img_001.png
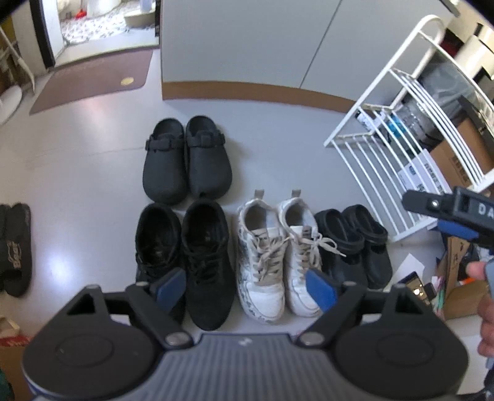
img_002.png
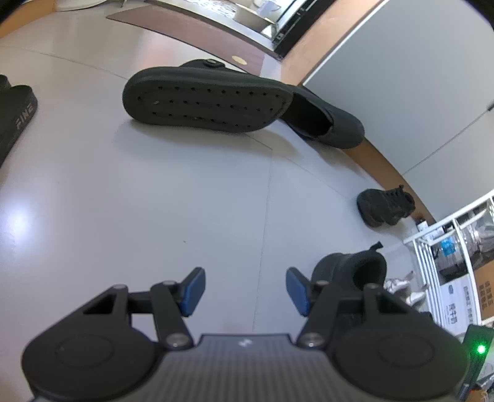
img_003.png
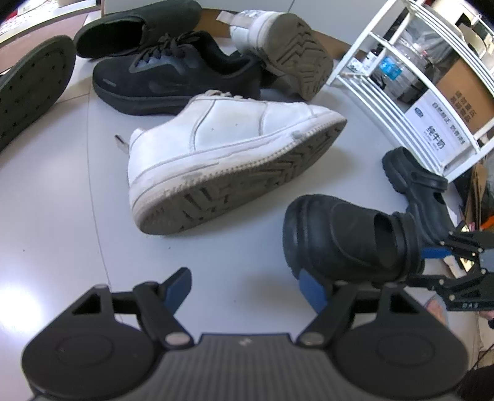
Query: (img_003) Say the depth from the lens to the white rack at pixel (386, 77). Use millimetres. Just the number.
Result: 645
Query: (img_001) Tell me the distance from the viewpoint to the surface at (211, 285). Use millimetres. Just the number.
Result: 423
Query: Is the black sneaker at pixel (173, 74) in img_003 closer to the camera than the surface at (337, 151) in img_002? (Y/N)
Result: Y.
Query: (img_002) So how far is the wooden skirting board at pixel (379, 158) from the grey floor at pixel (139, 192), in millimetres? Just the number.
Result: 706
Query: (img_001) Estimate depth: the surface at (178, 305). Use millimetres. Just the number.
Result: 414
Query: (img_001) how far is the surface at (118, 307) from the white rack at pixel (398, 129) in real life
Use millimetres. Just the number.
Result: 854
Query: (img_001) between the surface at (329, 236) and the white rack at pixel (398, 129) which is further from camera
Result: white rack at pixel (398, 129)
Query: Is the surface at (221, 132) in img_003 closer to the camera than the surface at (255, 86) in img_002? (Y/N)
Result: Y.
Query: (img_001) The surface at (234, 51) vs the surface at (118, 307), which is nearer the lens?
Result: surface at (118, 307)
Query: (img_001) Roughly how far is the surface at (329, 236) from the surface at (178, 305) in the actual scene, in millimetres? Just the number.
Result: 376
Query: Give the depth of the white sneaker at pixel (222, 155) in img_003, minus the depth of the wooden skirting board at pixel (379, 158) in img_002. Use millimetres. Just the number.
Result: -440
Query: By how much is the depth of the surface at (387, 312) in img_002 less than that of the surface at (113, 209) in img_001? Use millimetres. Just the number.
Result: 437
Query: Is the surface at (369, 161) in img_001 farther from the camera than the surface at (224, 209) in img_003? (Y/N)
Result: Y.
